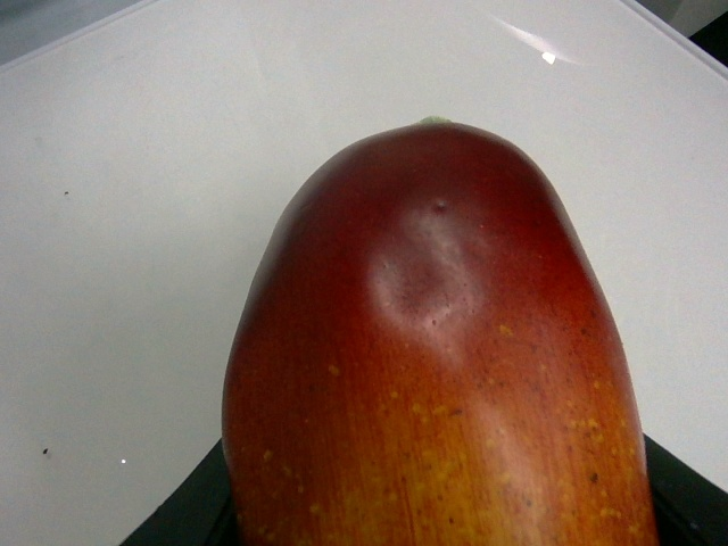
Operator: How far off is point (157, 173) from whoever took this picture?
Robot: about 0.162 meters
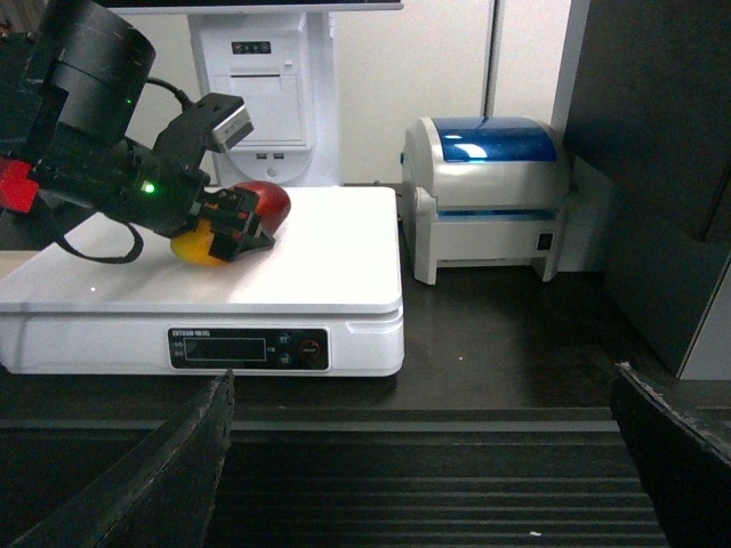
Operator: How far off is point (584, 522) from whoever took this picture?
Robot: about 0.436 meters
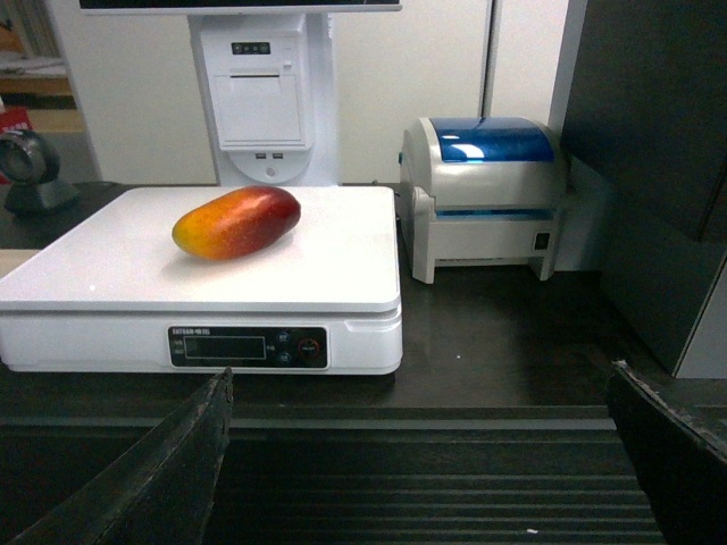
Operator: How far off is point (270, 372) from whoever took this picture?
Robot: about 0.389 meters
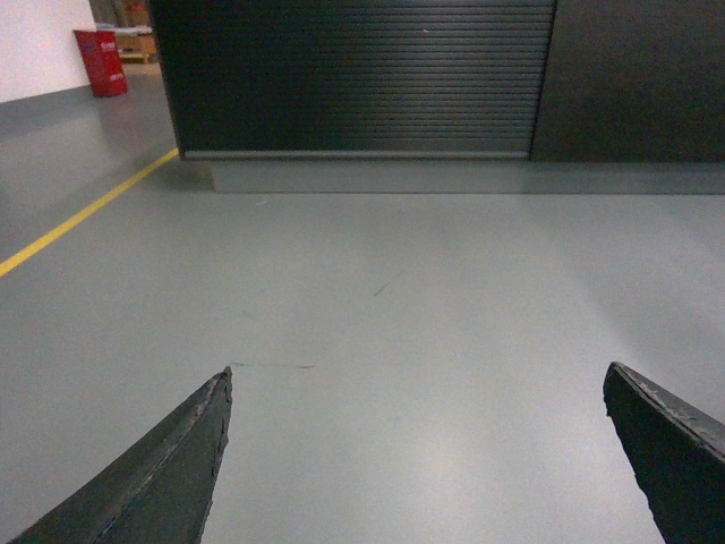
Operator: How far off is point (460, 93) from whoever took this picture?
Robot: about 1.657 meters
